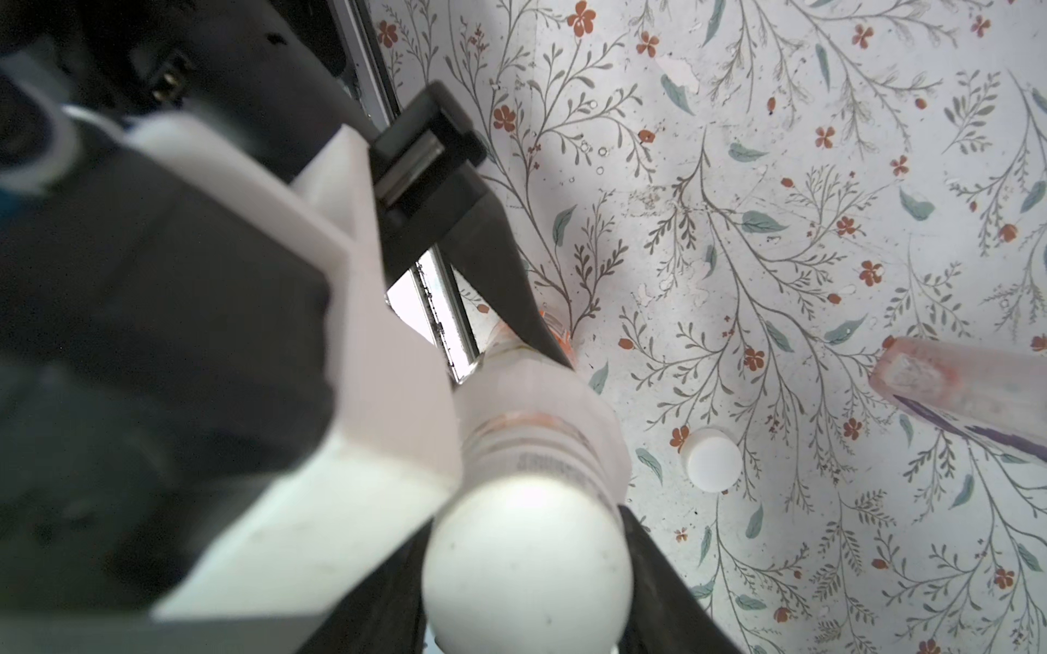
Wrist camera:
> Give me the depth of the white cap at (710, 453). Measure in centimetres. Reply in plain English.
About 25.8 cm.
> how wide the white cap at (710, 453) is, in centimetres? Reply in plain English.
I'd say 4.5 cm.
